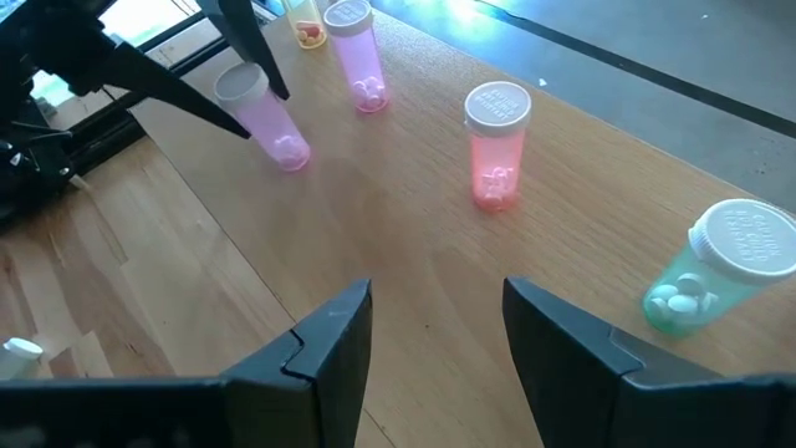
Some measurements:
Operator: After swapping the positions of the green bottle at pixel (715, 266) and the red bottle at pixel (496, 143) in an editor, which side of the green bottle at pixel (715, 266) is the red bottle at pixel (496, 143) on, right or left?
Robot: right
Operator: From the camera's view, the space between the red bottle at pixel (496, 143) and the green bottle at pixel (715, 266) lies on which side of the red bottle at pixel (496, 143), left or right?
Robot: right
